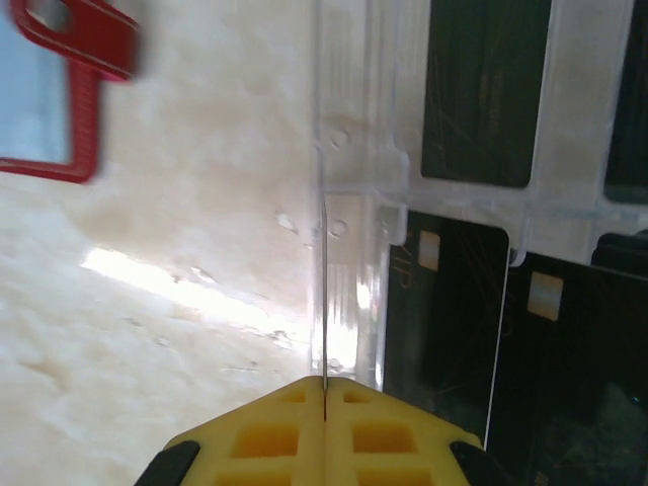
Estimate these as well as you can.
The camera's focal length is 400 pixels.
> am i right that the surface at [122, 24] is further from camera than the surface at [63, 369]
no
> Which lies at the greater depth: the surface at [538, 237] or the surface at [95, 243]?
In terms of distance to the camera, between the surface at [538, 237] and the surface at [95, 243] the larger belongs to the surface at [95, 243].
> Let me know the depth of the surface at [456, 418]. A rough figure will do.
Judging by eye, the surface at [456, 418] is 5 inches from the camera.
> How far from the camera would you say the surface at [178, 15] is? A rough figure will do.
The depth of the surface at [178, 15] is 6 inches.
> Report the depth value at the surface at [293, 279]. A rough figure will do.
Judging by eye, the surface at [293, 279] is 7 inches from the camera.
